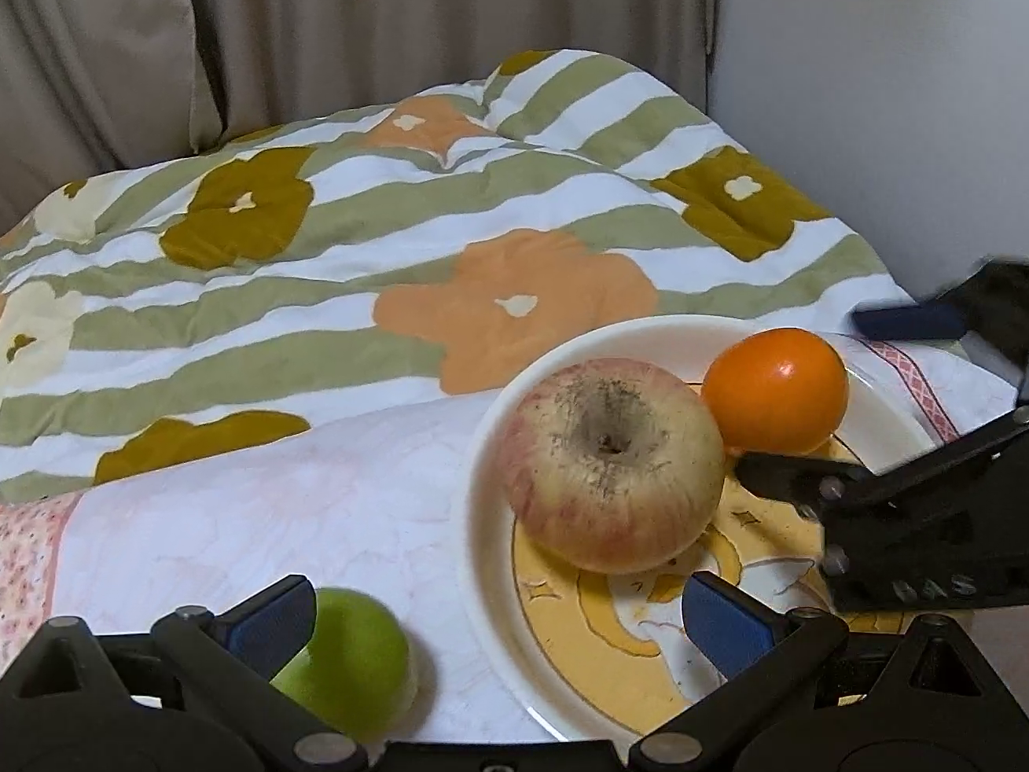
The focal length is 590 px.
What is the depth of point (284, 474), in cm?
25.3
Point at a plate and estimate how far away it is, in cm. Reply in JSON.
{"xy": [597, 655], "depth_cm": 18.9}
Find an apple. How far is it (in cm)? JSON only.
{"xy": [610, 459], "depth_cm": 16.8}
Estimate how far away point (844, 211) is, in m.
0.839
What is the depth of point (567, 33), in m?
1.016
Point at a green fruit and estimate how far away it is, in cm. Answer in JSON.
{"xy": [352, 676], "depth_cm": 15.6}
